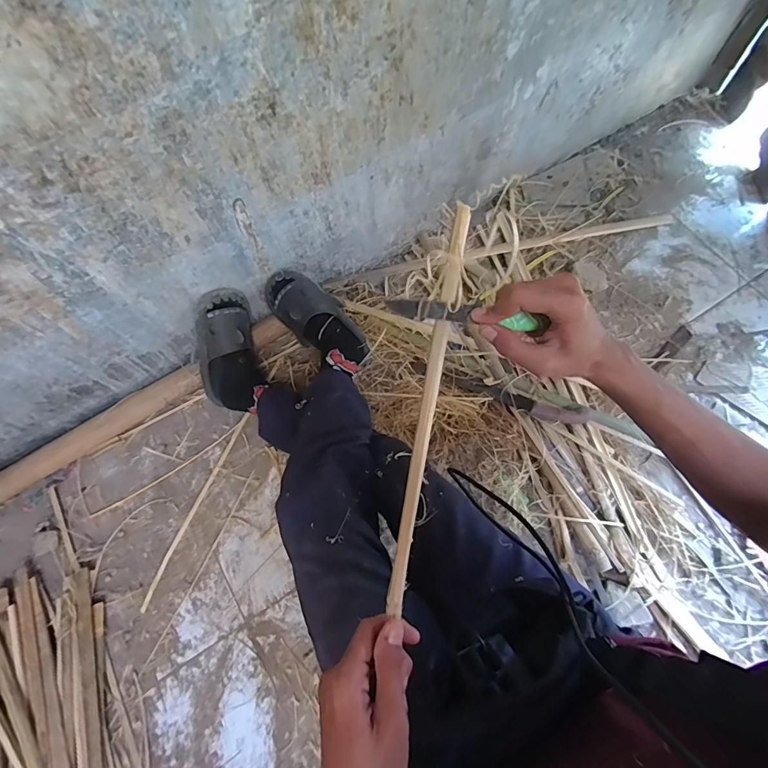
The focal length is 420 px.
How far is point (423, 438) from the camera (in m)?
0.36
